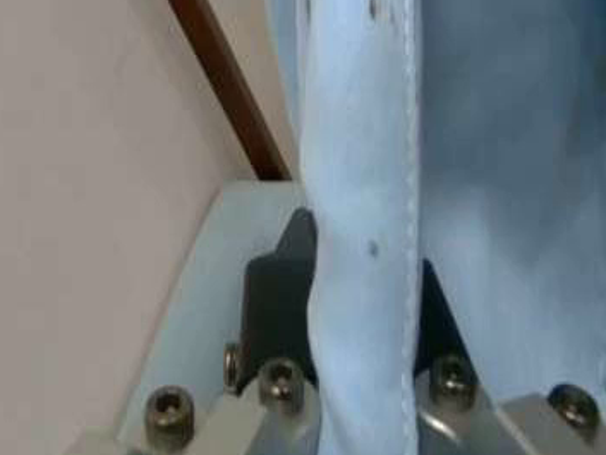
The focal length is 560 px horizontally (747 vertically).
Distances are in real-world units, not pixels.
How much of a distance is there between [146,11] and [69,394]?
415mm

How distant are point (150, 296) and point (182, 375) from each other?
0.375 ft

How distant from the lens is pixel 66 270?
62.9 centimetres

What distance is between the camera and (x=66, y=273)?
62.8 cm

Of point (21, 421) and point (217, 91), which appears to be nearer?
point (21, 421)

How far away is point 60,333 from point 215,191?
0.334 meters

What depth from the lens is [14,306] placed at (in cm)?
56.8

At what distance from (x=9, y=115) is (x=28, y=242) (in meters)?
0.105

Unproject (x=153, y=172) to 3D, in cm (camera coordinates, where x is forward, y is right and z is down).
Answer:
(77.4, -21.0, -5.7)

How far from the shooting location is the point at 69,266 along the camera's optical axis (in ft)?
2.080

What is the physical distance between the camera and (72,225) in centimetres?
64.4

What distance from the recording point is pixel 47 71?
2.104 feet

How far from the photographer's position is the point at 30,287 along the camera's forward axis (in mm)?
586

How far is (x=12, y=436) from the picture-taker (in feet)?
1.793

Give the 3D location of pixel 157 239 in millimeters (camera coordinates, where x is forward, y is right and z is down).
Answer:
(763, -202, 13)

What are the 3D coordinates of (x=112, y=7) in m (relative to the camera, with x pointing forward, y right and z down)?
(0.746, -0.258, -0.222)

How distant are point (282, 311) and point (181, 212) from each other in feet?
2.378

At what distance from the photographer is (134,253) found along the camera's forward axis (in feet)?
2.369

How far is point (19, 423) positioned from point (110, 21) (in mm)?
403
